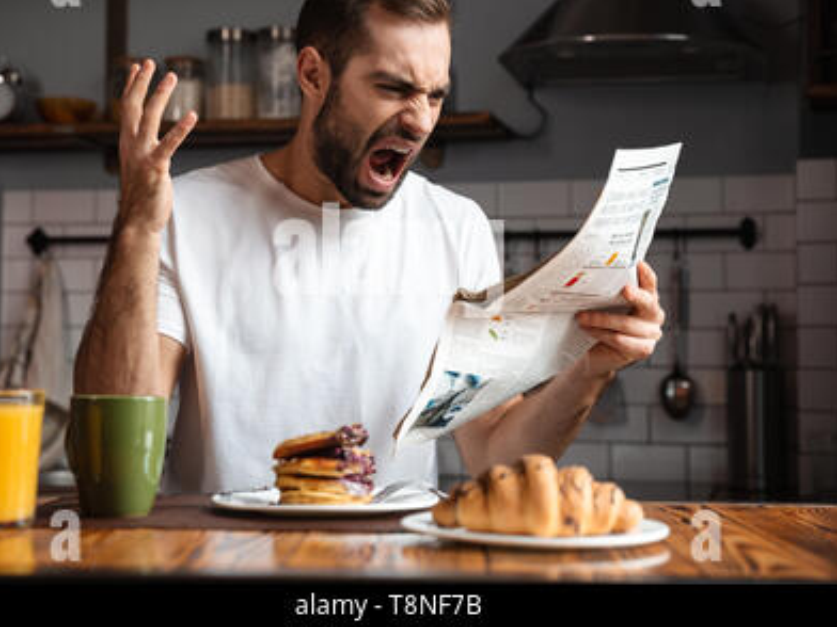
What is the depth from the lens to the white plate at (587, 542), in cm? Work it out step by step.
Opposite edges: (404, 529), (669, 536)
Actual size across the view ≈ 20.9 cm
Apparent size = √((669 − 404)² + (536 − 529)²) = 265 px
Focal length ≈ 1210 px
Depth = focal length × actual size ÷ apparent size = 1210 × 20.9 ÷ 265 = 95.4 cm
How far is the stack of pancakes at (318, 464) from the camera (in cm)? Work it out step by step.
Opposite edges: (273, 465), (375, 465)
Actual size across the view ≈ 10.5 cm
Apparent size = 375 − 273 = 102 px
Depth = focal length × actual size ÷ apparent size = 1210 × 10.5 ÷ 102 = 124.6 cm
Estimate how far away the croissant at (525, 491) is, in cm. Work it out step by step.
Opposite edges: (433, 507), (642, 507)
Actual size across the view ≈ 16.8 cm
Apparent size = 642 − 433 = 209 px
Depth = focal length × actual size ÷ apparent size = 1210 × 16.8 ÷ 209 = 97.3 cm
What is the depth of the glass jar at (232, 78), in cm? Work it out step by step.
Opposite edges: (229, 26), (229, 119)
Actual size across the view ≈ 24.5 cm
Apparent size = 119 − 26 = 93 px
Depth = focal length × actual size ÷ apparent size = 1210 × 24.5 ÷ 93 = 318.8 cm
